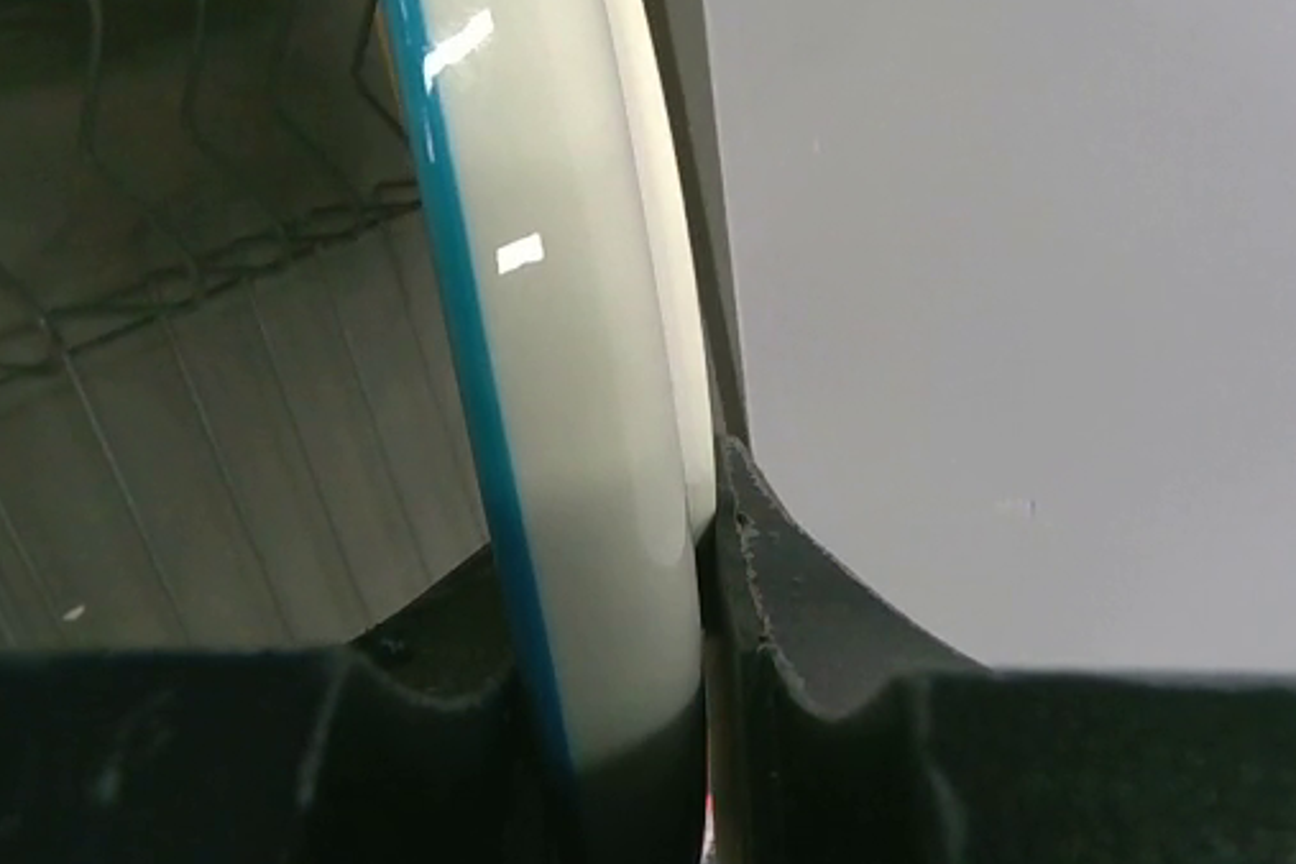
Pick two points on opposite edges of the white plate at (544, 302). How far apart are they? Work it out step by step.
True span ≈ 1.5 cm
Edges: (449, 322), (654, 281)
Span in the image = √((654 - 449)² + (322 - 281)²) = 209 px
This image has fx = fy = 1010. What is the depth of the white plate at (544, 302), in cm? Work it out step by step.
Distance = focal length · true span / span in the image = 1010 · 1.5 / 209 = 7.2 cm
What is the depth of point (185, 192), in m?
0.322
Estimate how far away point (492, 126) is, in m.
0.069
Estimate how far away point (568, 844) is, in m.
0.077
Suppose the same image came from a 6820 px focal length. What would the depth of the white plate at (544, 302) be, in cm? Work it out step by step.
Distance = focal length · true span / span in the image = 6820 · 1.5 / 209 = 48.9 cm
